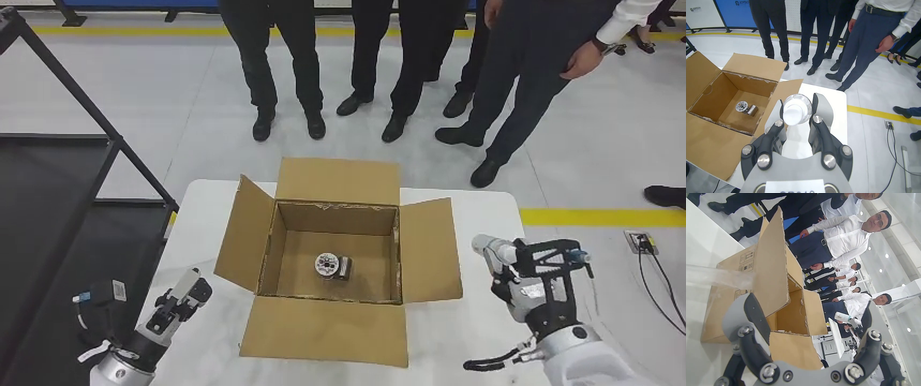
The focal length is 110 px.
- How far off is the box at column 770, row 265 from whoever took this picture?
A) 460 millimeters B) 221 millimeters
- B
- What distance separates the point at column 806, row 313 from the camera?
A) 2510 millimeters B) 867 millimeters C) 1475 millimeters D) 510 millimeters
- D
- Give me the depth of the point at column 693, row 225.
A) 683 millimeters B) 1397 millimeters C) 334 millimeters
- C
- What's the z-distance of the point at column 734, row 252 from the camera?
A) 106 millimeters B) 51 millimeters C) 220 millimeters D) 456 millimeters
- D
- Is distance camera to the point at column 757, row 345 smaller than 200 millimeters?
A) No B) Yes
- B
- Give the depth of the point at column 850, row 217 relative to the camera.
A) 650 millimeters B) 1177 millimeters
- B
